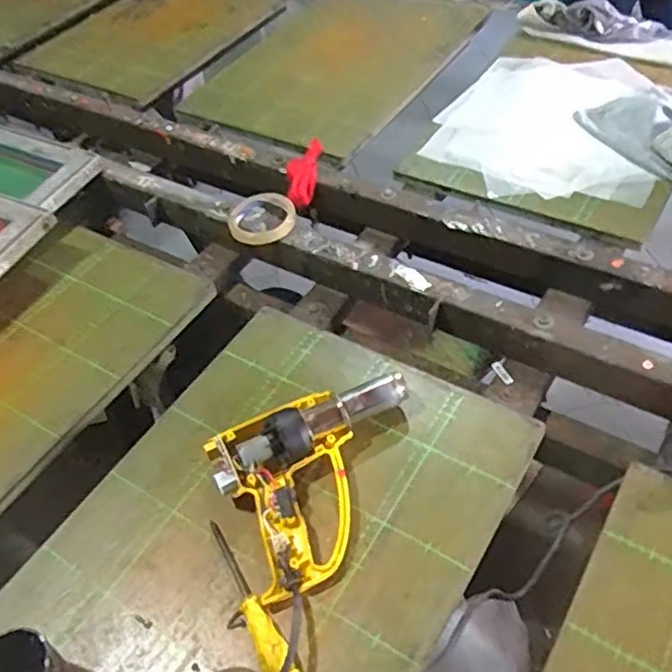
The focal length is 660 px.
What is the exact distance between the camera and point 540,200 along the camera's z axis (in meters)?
0.99

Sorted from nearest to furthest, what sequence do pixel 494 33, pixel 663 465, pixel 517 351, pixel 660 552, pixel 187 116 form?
pixel 660 552 < pixel 663 465 < pixel 517 351 < pixel 187 116 < pixel 494 33

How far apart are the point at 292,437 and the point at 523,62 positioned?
0.93m

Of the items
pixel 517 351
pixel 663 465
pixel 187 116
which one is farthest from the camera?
pixel 187 116

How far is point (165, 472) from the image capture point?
0.74 meters

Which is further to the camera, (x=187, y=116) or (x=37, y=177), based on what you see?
(x=187, y=116)

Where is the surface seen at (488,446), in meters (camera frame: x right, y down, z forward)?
(0.170, 0.123, 0.735)

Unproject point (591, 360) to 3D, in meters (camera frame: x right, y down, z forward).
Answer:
(0.294, 0.028, 0.761)

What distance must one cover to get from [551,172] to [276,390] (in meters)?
0.57

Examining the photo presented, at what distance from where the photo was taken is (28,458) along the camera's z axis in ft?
2.54

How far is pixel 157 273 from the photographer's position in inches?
38.64

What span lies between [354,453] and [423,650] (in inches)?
8.37

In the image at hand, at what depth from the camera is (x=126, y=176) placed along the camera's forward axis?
1080 mm

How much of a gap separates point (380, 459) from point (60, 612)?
361mm

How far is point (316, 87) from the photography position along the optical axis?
1.30 meters

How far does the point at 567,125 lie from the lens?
1092mm

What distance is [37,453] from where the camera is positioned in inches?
30.83

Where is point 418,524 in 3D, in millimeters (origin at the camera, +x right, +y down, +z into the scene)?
(85, 194, 680)

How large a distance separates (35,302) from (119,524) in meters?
0.40

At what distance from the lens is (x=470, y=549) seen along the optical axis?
0.66 metres

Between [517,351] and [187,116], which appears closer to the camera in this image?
[517,351]

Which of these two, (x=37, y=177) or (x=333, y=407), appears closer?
(x=333, y=407)

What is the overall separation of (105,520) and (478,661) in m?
0.71
